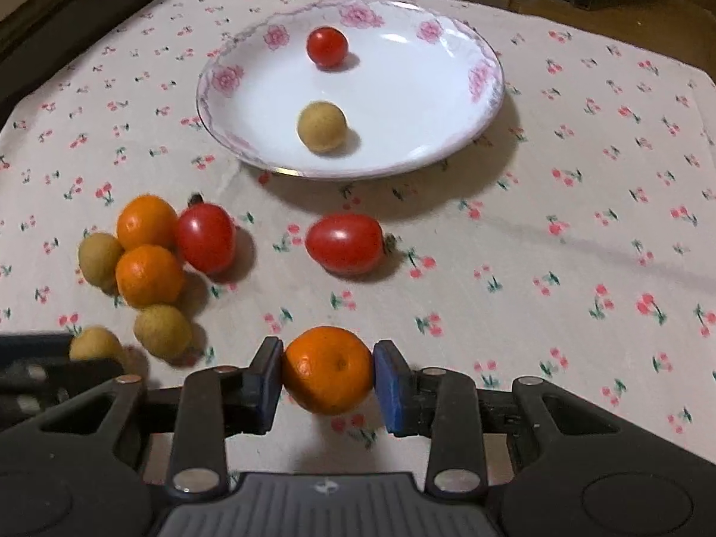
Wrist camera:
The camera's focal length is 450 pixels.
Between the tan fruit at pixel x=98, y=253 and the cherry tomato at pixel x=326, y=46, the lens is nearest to the tan fruit.
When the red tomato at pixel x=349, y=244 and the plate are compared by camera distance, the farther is the plate.
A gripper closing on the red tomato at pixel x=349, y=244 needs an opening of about 3.3 cm.
